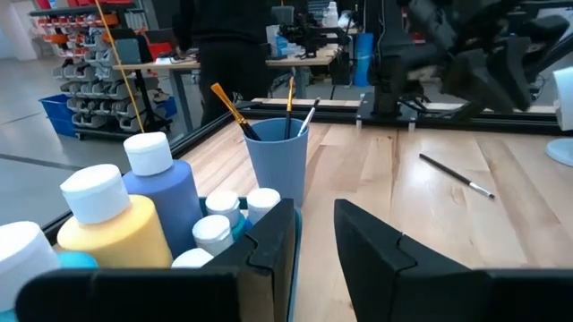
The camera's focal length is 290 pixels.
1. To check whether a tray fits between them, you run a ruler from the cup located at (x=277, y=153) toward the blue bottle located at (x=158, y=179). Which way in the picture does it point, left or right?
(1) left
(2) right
(1) left
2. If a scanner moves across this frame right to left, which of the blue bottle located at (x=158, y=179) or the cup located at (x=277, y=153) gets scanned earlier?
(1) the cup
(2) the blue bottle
(1) the cup
